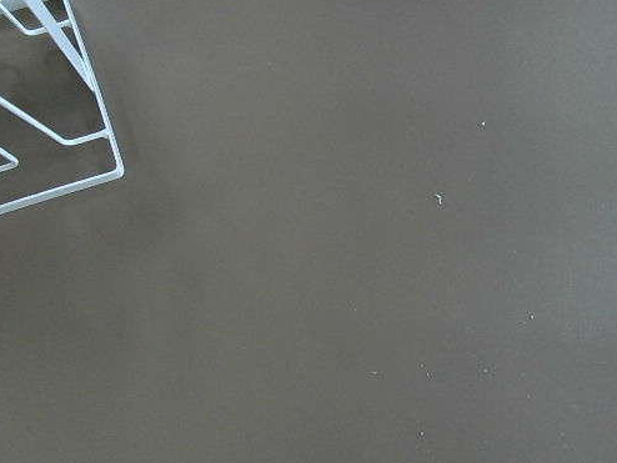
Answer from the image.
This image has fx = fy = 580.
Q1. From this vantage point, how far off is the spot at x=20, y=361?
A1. Approximately 35.8 centimetres

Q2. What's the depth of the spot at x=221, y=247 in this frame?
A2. Approximately 37.8 centimetres

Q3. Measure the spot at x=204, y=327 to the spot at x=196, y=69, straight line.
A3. Approximately 17.2 centimetres

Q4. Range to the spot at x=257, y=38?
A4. Approximately 39.9 centimetres

